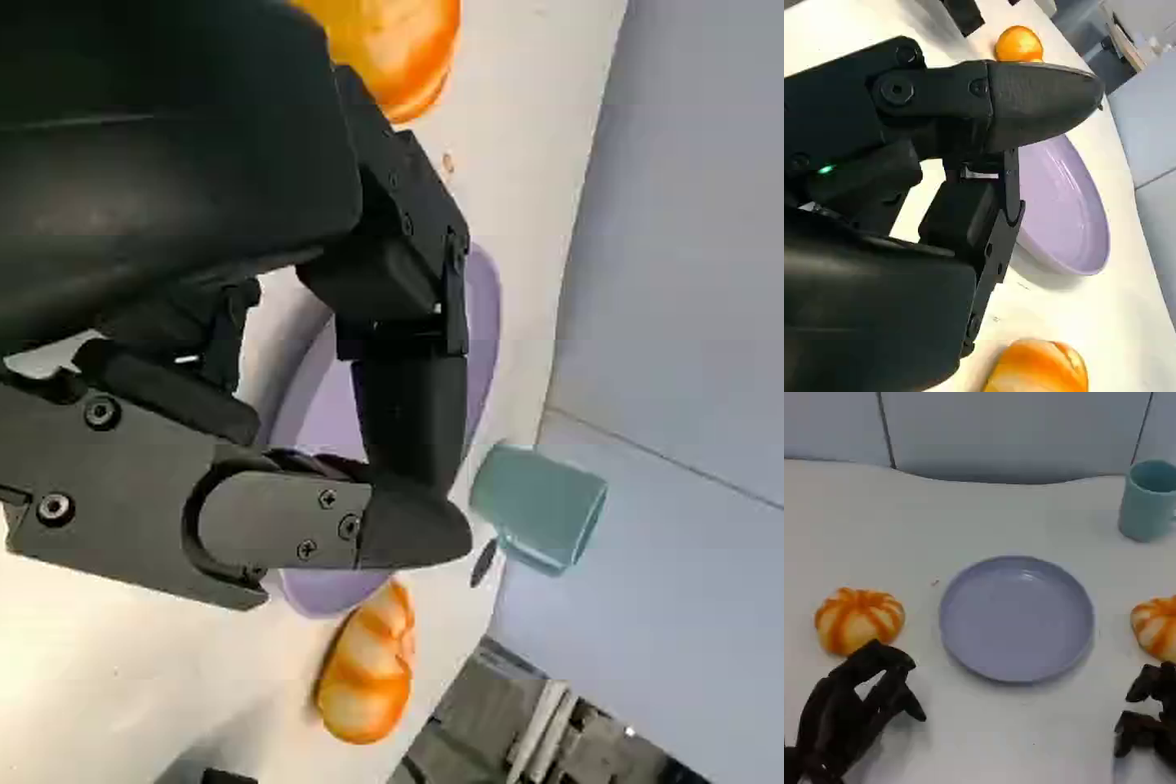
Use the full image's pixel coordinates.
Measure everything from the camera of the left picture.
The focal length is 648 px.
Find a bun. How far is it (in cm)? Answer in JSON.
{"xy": [366, 661], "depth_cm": 40.5}
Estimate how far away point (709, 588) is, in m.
0.607
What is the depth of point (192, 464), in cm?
9.0
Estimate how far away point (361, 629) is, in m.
0.413
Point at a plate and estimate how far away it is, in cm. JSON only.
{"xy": [487, 326], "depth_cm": 36.0}
